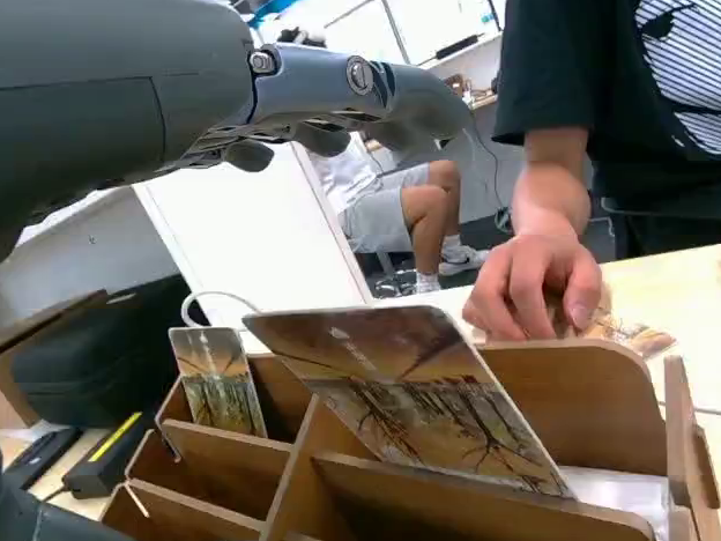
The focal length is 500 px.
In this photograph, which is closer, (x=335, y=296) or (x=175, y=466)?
(x=175, y=466)

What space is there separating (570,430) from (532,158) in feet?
1.703

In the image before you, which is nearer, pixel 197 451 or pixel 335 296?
pixel 197 451

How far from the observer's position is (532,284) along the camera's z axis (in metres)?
0.346

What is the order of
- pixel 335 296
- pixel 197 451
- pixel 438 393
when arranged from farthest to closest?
pixel 335 296 > pixel 197 451 > pixel 438 393

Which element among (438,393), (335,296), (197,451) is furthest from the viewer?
(335,296)

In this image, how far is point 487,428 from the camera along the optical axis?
3.92 inches

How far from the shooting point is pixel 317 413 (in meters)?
0.152

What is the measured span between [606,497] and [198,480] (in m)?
0.168

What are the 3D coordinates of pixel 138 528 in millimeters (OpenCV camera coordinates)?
(-91, 106, 194)

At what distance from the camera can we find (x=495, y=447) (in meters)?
0.104

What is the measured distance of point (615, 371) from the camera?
11.9cm

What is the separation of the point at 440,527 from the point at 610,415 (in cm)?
5.2

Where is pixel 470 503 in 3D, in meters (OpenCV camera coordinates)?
(0.026, 0.056, 0.120)

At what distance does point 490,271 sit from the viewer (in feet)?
1.210

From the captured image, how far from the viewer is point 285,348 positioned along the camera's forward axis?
0.107 metres

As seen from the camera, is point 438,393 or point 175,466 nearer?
point 438,393

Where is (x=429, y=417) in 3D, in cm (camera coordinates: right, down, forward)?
(1.4, 3.1, 10.6)

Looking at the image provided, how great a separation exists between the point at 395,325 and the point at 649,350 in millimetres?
286

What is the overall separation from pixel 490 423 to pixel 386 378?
0.071 feet

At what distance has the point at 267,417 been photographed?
0.197 meters

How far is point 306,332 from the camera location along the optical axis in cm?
9.8

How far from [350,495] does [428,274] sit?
164.2 cm
